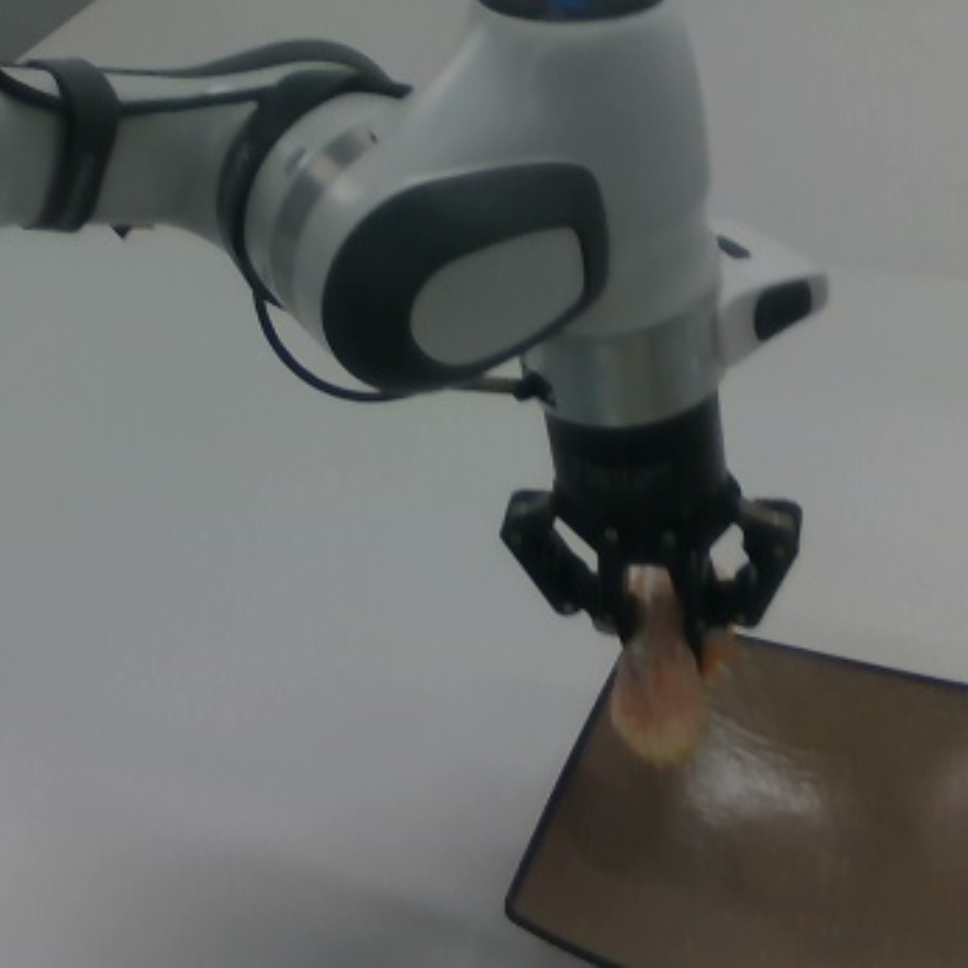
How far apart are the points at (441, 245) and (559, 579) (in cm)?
26.0
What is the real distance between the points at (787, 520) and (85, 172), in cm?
34.2
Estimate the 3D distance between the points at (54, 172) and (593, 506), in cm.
27.1
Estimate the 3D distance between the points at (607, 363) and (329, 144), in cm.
14.3
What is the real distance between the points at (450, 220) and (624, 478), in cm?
17.8
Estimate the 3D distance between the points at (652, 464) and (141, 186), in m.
0.24
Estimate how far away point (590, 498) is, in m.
0.73
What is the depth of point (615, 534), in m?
0.75
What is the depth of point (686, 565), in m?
0.76
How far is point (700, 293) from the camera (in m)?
0.67
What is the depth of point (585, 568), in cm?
81.0
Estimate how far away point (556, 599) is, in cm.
79.9
